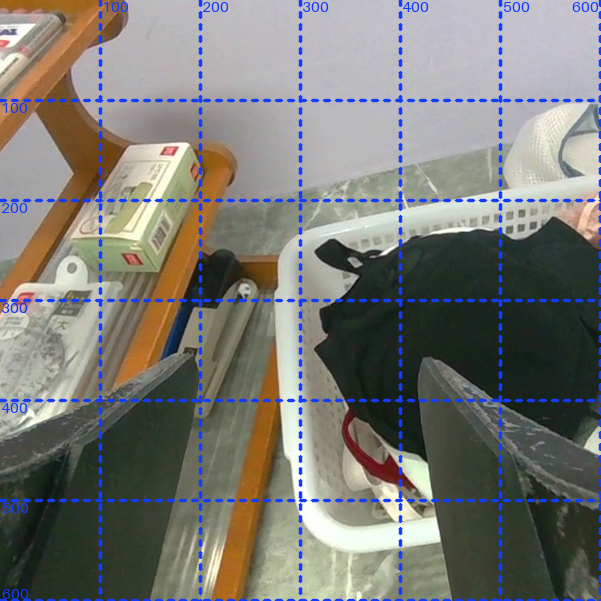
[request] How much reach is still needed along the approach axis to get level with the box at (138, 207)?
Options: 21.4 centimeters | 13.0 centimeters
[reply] 21.4 centimeters
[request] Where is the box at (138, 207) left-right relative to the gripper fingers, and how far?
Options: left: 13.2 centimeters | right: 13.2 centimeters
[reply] left: 13.2 centimeters
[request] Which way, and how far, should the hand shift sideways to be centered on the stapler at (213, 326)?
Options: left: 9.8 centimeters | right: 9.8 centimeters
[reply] left: 9.8 centimeters
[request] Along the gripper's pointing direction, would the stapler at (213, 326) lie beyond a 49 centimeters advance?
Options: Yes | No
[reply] No
